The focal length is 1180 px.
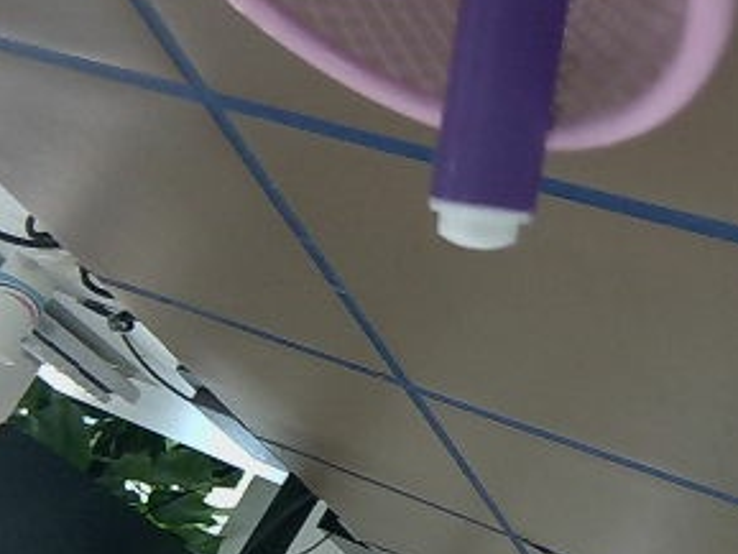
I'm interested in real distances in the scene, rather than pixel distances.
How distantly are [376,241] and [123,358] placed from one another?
84.2cm

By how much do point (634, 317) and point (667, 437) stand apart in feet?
0.362

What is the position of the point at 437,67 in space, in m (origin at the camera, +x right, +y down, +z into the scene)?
(0.011, -0.033, 0.190)

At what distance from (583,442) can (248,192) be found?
0.681ft

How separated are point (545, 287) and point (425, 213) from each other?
0.054m

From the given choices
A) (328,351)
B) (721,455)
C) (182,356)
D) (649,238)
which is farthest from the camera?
(182,356)

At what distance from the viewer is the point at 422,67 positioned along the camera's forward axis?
19.1cm

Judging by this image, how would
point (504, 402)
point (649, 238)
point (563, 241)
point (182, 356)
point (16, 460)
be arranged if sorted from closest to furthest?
1. point (649, 238)
2. point (563, 241)
3. point (504, 402)
4. point (182, 356)
5. point (16, 460)

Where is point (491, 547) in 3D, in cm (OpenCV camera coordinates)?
(9.4, 21.0, 90.2)

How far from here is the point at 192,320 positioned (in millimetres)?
760

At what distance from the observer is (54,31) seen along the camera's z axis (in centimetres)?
49.2

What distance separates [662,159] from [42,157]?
384 millimetres

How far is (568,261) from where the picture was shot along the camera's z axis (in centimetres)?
42.9

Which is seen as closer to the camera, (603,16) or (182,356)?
(603,16)

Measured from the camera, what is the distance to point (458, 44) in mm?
172

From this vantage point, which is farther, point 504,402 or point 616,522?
point 616,522

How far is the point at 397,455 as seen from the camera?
0.799 m

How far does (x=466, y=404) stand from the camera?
63.7 cm

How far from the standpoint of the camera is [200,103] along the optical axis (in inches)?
18.92

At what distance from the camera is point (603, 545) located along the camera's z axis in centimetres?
73.5

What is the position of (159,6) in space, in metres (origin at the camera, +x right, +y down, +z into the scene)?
(-0.070, -0.092, 0.430)

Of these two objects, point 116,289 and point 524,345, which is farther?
point 116,289

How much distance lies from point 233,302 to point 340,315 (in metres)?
0.097
